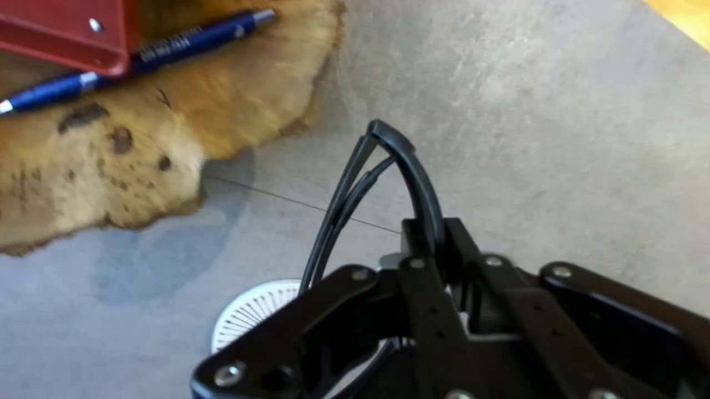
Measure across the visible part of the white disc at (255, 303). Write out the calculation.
Physical span ≈ 7.0 cm
Edge pixels: (212, 334), (292, 279)
Apparent span = √((292 − 212)² + (334 − 279)²) = 97 px
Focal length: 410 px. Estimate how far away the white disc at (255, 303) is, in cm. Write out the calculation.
Distance from the camera = focal length × physical span ÷ apparent span = 410 × 7.0 ÷ 97 = 29.6 cm
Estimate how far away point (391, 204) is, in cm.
29.9
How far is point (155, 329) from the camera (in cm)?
28.5
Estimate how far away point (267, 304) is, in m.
0.294
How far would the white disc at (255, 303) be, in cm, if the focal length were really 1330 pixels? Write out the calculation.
Distance from the camera = focal length × physical span ÷ apparent span = 1330 × 7.0 ÷ 97 = 96.0 cm
